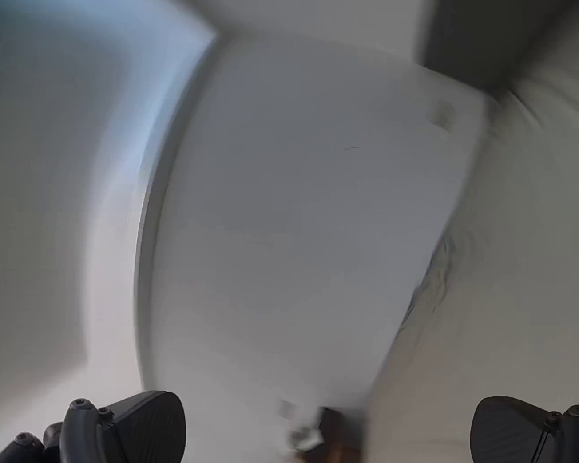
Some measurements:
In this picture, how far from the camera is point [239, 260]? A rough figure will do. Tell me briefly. The z-distance from the camera to point [239, 260] is 63 inches.
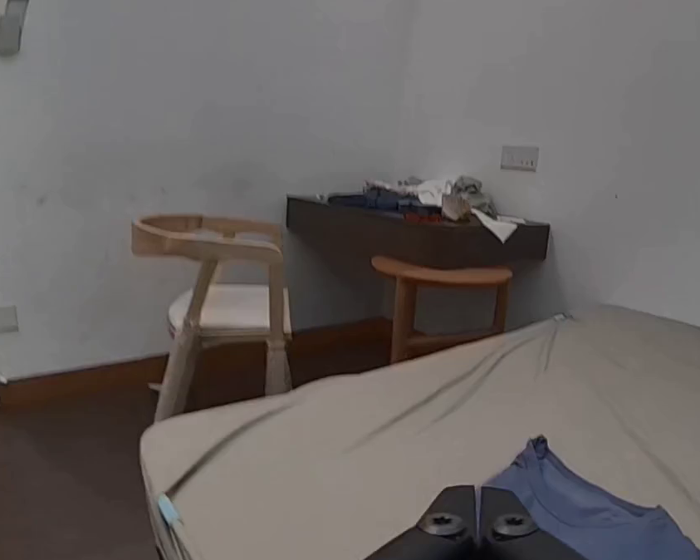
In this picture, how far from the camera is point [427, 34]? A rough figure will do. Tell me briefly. The z-distance from the camera to point [427, 34] is 83 inches.
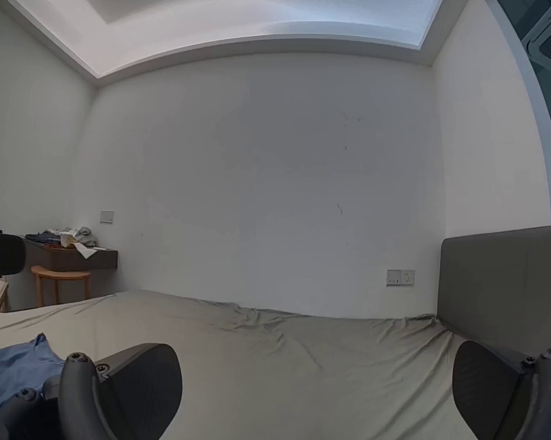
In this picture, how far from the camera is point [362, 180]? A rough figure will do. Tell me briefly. The z-distance from the camera to point [362, 180] is 55 inches.
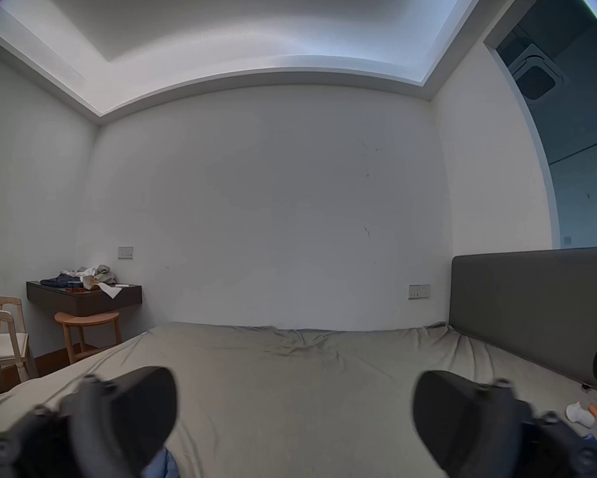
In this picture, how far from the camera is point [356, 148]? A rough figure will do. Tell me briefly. The z-distance from the camera to point [356, 148] is 58 inches.
